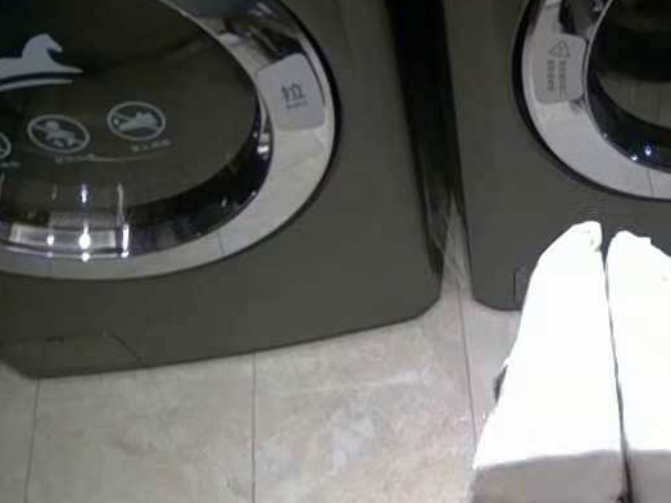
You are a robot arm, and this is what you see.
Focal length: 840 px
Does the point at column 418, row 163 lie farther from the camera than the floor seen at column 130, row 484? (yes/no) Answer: No
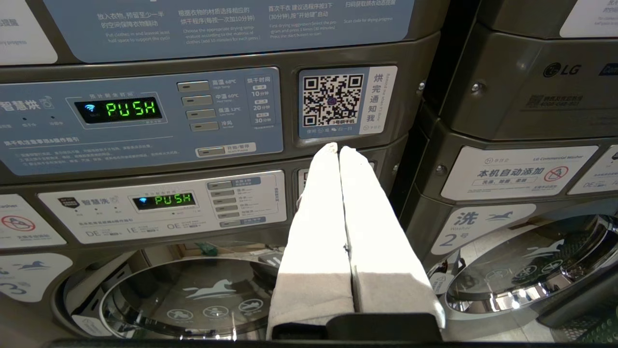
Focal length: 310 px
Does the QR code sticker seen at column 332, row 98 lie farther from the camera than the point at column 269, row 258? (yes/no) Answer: No
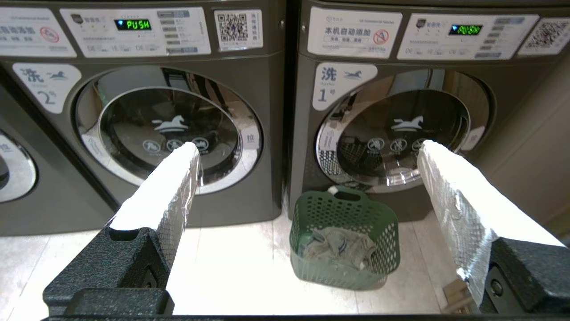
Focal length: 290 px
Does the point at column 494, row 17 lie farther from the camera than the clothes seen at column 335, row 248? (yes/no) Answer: No
